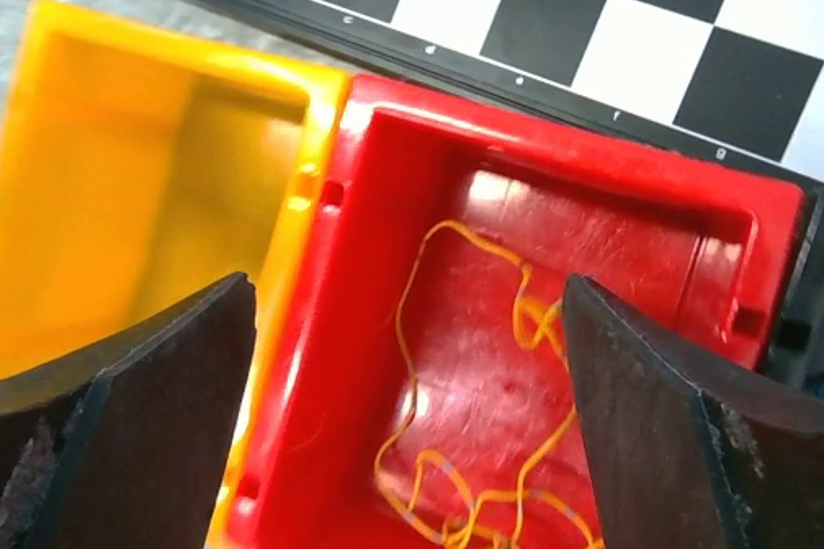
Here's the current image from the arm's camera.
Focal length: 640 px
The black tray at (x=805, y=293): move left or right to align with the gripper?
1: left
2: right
1: left
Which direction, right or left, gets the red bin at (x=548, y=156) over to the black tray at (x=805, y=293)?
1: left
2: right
2: right
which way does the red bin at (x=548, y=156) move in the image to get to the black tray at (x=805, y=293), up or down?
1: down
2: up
1: down
